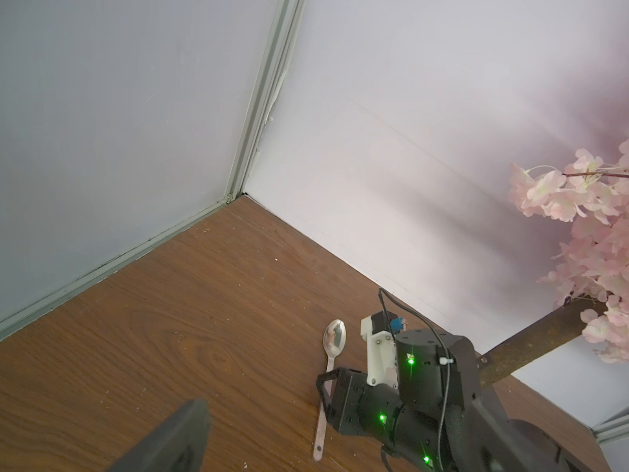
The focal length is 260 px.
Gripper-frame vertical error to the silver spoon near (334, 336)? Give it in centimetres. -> 25 centimetres down
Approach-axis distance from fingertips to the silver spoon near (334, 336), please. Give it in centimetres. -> 30 centimetres
